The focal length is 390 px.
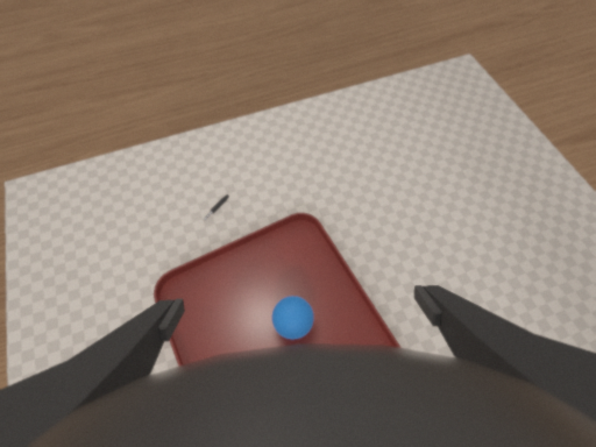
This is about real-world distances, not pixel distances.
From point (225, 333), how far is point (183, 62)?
1538mm

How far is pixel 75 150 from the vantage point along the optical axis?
4.664ft

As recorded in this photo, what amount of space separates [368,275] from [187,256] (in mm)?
211

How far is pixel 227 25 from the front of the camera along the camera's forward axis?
5.844 feet

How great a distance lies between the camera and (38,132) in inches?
57.73

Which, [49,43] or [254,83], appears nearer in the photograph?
[254,83]

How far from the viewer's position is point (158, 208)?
1.606 ft

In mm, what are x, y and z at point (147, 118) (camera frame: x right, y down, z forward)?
(-580, -406, 1500)

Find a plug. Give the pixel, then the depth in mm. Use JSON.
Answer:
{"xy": [217, 206], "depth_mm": 484}

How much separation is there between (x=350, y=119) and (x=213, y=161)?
205mm

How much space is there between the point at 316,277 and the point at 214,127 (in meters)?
0.269

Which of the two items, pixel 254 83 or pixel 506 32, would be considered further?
pixel 506 32

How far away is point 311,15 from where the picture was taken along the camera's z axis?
181.4cm

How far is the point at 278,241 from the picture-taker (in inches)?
18.23

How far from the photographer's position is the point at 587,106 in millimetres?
1522

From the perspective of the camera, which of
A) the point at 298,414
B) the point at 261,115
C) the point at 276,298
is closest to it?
the point at 298,414

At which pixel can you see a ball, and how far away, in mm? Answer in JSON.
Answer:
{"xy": [292, 317], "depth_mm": 376}

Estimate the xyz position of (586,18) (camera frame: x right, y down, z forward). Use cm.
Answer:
(133.0, -94.9, 179.8)

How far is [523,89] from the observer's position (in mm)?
1571

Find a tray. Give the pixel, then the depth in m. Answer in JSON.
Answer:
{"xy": [256, 281], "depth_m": 0.439}
